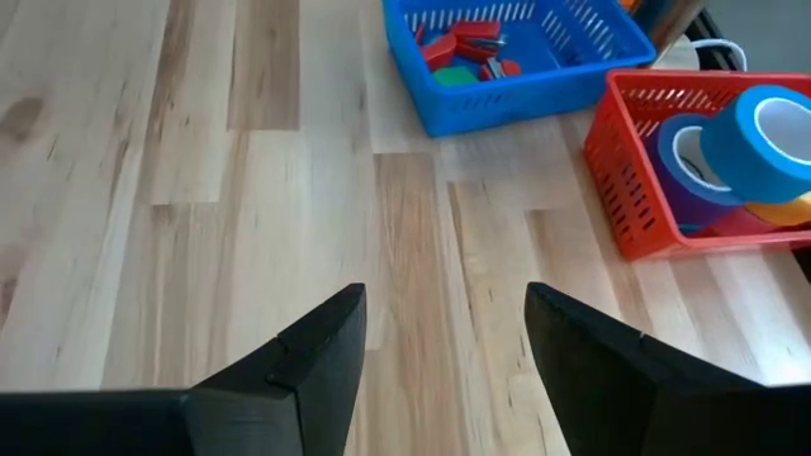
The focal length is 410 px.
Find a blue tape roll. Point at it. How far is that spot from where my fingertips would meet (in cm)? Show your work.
Where the fingertips would meet: pixel (453, 298), depth ≈ 10.9 cm
Blue tape roll: pixel (755, 137), depth ≈ 20.4 cm
Ahead = object depth - fingertip depth = 20.4 - 10.9 = 9.5 cm
Right of the fingertips ≈ 16.2 cm
Down from the fingertips ≈ -6.4 cm
Distance = √(ahead² + right² + down²) = √(9.5² + 16.2² + (-6.4)²) = 19.8 cm
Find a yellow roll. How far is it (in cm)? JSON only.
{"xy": [787, 214], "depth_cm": 23.3}
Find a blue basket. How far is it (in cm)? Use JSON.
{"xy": [575, 38], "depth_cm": 29.9}
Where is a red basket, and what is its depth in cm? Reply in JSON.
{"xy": [649, 95], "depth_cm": 25.7}
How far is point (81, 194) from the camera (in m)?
0.219
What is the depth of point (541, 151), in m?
0.279
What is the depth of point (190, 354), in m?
0.194
